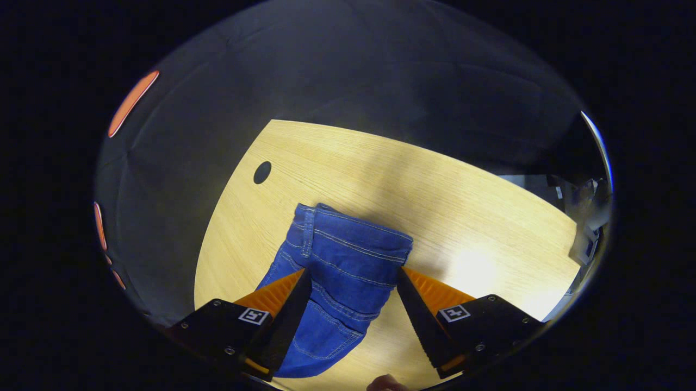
[request] How much further from the camera does the surface at (x=260, y=115) appear to be than the surface at (x=382, y=221)?
[reply] about 7.0 in
[request] What depth does the camera see the surface at (x=258, y=106) at?
[reply] about 13.5 in
[request] Depth to the surface at (x=376, y=72), please.
[reply] about 13.3 in
[request] distance from camera to the surface at (x=390, y=326)?
[reply] about 5.6 in
[request] What's the depth of the surface at (x=353, y=87) in this frame?
[reply] about 15.8 in
[request] Would you say the surface at (x=272, y=315) sits under 1.4 in away from the camera? Write 1 for yes and 0 for no.
[reply] 0
[request] How far is the surface at (x=376, y=72) from the surface at (x=258, y=106)?
[reply] about 12.9 in
